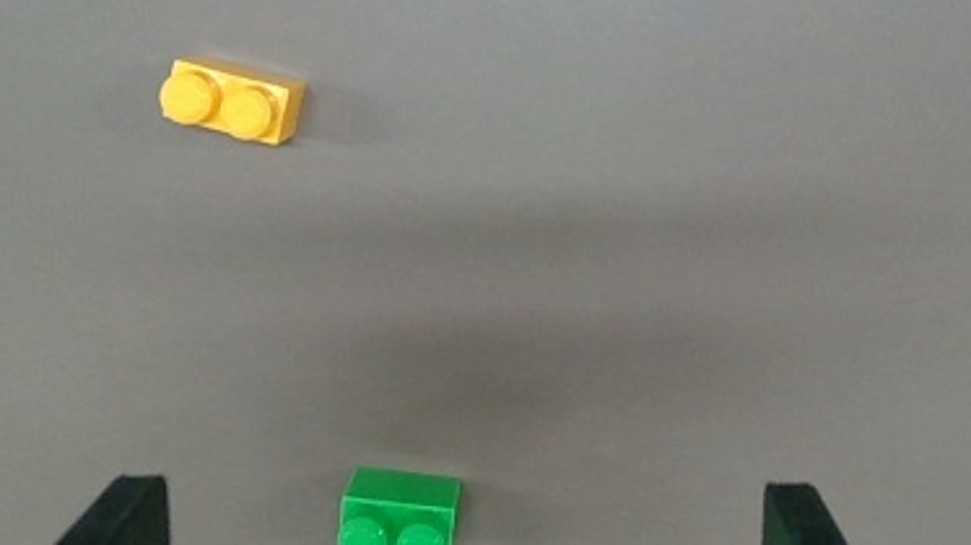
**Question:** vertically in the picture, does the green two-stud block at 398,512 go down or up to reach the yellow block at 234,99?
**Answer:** up

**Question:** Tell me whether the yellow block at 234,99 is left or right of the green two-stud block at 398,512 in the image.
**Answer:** left

